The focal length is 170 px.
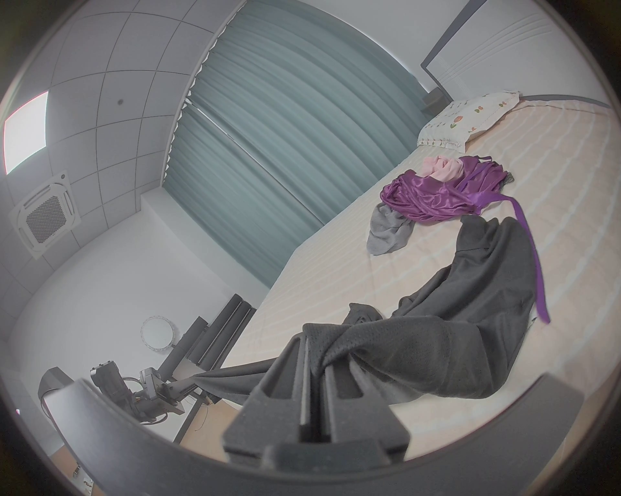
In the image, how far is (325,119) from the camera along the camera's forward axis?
1324 millimetres

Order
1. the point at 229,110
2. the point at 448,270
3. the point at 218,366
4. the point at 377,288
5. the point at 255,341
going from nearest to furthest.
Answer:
the point at 448,270
the point at 377,288
the point at 255,341
the point at 229,110
the point at 218,366

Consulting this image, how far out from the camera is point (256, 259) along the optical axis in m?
2.610

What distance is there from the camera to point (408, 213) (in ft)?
1.386

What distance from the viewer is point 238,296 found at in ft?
8.401

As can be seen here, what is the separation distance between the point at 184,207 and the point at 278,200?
1.889m

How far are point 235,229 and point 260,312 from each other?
170.1 cm

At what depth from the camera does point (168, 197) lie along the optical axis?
2360 mm

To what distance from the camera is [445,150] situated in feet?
1.974

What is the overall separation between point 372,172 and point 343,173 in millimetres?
283

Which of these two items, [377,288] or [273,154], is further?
[273,154]

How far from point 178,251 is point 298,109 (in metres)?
2.743

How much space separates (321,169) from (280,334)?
1.530m

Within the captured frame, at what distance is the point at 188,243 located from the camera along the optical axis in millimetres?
2314

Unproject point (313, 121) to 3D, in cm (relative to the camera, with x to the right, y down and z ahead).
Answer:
(3.7, -120.0, 135.5)

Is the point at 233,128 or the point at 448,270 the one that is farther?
the point at 233,128

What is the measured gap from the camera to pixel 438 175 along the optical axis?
15.04 inches

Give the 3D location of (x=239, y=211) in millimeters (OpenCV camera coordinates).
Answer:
(-979, -510, 2184)

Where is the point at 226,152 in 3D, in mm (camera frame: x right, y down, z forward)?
(-1016, -1166, 1742)

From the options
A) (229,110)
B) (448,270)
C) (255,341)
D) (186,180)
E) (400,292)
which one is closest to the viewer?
(448,270)

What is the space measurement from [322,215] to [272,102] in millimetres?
1318

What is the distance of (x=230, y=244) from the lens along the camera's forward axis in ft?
8.530

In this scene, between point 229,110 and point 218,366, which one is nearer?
point 229,110
